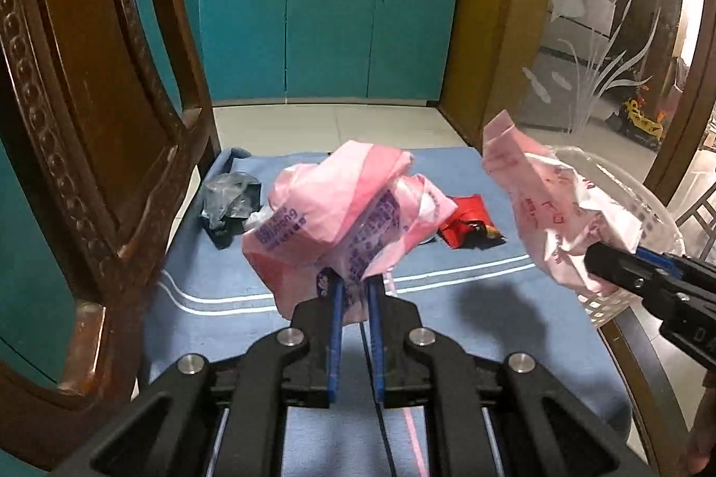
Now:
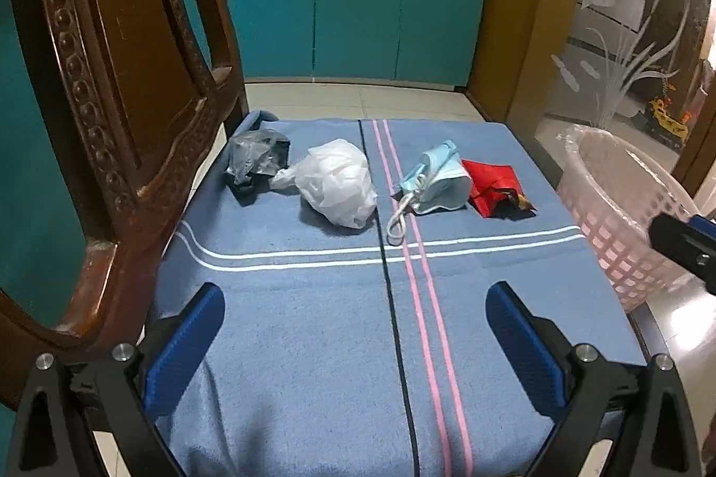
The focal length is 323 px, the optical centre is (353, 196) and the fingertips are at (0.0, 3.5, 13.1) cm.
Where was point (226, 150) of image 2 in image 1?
[200, 193]
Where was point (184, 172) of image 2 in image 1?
[160, 225]
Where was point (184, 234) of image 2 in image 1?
[165, 283]
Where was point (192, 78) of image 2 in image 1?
[162, 126]
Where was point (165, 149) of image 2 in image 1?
[140, 204]
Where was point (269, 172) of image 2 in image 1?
[242, 215]
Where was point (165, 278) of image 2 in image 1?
[151, 328]
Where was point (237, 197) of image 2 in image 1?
[213, 240]
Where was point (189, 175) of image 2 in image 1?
[166, 226]
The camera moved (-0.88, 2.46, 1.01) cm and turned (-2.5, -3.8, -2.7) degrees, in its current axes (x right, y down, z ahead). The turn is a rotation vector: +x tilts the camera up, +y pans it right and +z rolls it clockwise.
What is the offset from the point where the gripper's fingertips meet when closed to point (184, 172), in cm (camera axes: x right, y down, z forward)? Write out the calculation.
In image 1: (160, 225)
Lens distortion: too large to triangulate
Estimated depth ≈ 22.1 cm
Right of the camera ≈ -12.8 cm
Down from the camera ≈ -1.8 cm
From the fingertips = (right, down, depth) - fingertips = (-12.8, -1.8, 22.1) - (0.0, 3.5, 13.1) = (-12.8, -5.3, 9.0) cm
If I closed now, would that point be between the fingertips? no
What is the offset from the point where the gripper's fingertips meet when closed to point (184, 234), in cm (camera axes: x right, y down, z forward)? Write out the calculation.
In image 1: (165, 283)
Lens distortion: too large to triangulate
Estimated depth ≈ 23.1 cm
Right of the camera ≈ -13.4 cm
Down from the camera ≈ 3.1 cm
From the fingertips = (right, down, depth) - fingertips = (-13.4, 3.1, 23.1) - (0.0, 3.5, 13.1) = (-13.4, -0.4, 10.0) cm
If I closed now, would that point be between the fingertips? no
